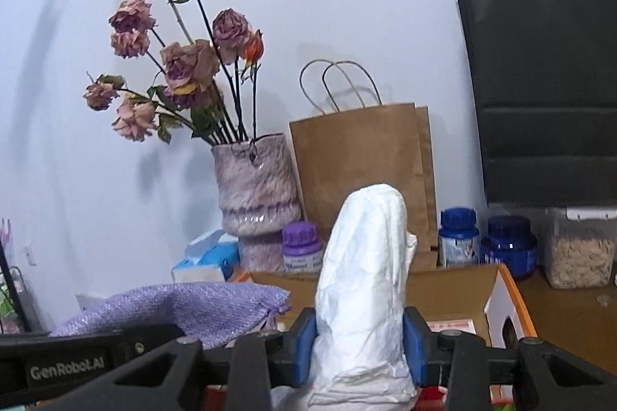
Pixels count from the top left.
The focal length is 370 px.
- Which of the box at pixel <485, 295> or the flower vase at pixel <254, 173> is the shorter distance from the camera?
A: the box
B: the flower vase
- A
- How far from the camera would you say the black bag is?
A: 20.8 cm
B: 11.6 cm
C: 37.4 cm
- C
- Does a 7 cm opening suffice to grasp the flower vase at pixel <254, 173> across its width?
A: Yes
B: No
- B
